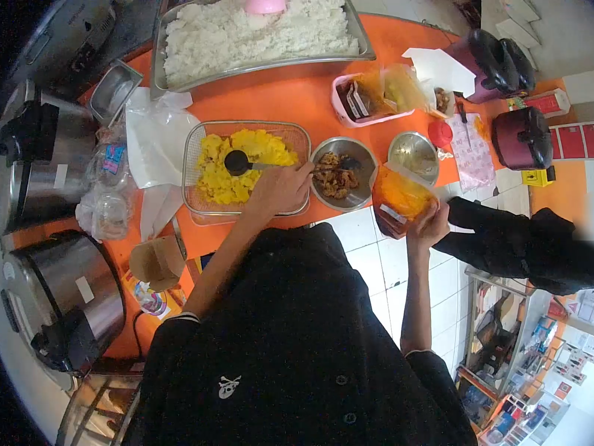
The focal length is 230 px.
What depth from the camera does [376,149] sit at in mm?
578

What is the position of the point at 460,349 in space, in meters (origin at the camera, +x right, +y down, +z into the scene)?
(1.858, 1.489, 1.826)

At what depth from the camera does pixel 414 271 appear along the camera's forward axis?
15.07 inches

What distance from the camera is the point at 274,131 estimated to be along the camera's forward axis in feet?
1.680

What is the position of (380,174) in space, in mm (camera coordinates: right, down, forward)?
(139, -82, 355)

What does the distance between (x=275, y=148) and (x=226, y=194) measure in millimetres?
160

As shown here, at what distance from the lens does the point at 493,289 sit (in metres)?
1.530

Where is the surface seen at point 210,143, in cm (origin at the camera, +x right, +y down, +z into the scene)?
(-21.6, -19.1, 50.5)

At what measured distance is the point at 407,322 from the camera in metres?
0.393

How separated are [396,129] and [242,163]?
0.443m

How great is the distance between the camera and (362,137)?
0.581 m

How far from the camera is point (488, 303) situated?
1.565m

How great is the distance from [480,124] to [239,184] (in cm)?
92.8

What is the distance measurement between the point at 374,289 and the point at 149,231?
154.2cm

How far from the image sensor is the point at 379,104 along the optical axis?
47.7cm

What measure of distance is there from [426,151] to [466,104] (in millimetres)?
358

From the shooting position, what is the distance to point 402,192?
0.345 meters
